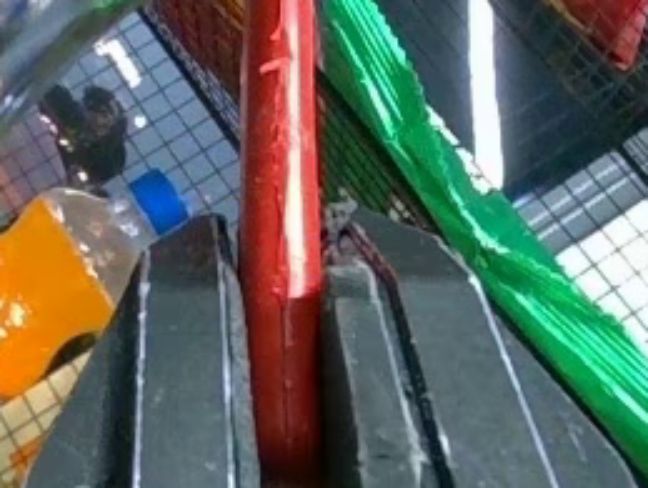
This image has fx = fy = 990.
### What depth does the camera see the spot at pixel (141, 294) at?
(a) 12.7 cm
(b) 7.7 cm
(b)

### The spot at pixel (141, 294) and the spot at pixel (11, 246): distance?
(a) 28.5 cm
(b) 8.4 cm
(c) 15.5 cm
(a)

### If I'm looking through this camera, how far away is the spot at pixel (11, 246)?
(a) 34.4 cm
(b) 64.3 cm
(a)

